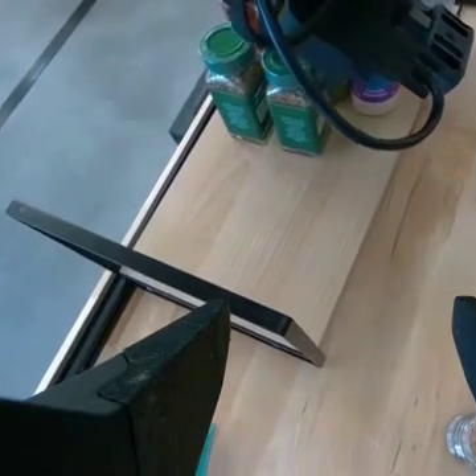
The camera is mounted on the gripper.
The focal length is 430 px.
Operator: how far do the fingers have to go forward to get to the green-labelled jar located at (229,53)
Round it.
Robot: 27 centimetres
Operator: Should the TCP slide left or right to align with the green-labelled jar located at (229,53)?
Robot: left
